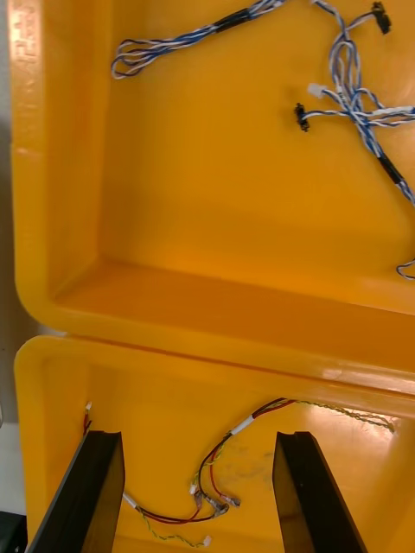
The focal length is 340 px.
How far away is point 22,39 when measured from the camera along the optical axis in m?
0.132

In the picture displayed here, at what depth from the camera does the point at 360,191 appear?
0.674 feet

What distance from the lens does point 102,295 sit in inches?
7.69

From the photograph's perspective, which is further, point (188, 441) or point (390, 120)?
point (188, 441)

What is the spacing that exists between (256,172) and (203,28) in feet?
0.262

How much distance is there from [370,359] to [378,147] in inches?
4.69

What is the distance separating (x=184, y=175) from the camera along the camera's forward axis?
0.691 feet

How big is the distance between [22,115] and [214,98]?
103 millimetres

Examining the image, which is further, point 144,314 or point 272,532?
point 272,532

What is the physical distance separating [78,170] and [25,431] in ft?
0.542

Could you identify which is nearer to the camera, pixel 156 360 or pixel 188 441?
pixel 156 360

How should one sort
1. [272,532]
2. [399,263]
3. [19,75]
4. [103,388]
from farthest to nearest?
[272,532] → [103,388] → [399,263] → [19,75]

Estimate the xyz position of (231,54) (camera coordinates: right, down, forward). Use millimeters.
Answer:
(17, -121, 184)

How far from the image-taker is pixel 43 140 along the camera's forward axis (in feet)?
0.484

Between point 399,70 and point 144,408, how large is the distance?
287mm

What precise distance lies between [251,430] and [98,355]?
16.2 centimetres

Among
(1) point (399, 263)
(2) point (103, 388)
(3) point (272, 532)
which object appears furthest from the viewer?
(3) point (272, 532)

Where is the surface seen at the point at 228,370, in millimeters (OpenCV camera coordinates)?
(16, 51, 186)

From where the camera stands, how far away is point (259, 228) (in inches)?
8.63

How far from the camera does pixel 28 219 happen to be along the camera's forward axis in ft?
0.527

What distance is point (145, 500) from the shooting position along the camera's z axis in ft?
1.070

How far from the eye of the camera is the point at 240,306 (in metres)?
0.211

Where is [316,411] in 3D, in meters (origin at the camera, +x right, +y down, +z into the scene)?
(0.093, 0.108, 0.271)
